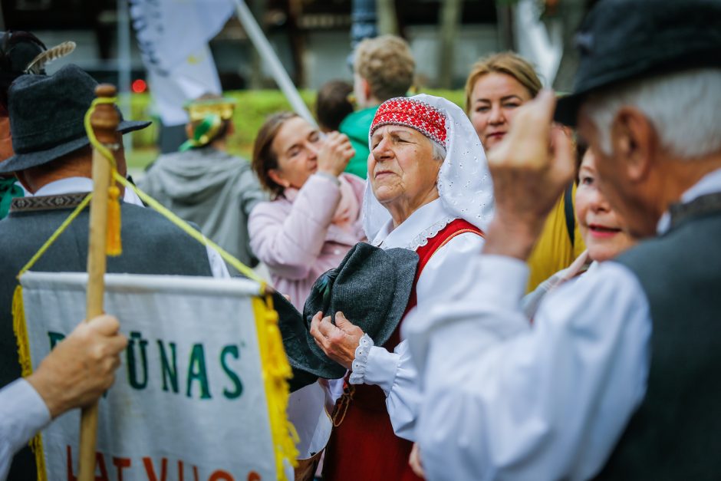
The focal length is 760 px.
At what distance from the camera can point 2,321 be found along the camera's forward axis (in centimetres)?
219

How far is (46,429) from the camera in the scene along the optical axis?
6.84ft

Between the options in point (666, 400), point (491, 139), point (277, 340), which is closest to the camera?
point (666, 400)

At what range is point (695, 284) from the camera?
1229 millimetres

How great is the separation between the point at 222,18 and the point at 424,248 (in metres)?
4.11

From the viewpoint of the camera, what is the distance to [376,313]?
241 cm

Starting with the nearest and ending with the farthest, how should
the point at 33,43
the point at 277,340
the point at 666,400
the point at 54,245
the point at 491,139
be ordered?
the point at 666,400
the point at 277,340
the point at 54,245
the point at 33,43
the point at 491,139

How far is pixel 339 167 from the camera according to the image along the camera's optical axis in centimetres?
375

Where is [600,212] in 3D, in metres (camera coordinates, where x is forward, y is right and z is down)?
(2.35, 0.74, -0.09)

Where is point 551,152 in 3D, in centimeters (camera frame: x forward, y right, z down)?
(145, 37, -17)

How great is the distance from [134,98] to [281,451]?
20.0 metres

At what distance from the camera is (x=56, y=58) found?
2773 mm

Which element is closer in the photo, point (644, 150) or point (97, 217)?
point (644, 150)

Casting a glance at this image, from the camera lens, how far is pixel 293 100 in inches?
209

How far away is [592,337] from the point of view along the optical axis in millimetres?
1240

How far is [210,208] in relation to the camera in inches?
198

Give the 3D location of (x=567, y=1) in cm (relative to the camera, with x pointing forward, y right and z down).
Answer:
(1080, 295, -339)

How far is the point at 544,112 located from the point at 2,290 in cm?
161

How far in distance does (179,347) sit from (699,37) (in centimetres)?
128

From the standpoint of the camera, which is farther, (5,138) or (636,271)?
(5,138)

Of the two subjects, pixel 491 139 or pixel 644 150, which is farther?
pixel 491 139

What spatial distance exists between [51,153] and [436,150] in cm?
129

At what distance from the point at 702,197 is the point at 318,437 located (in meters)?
1.69
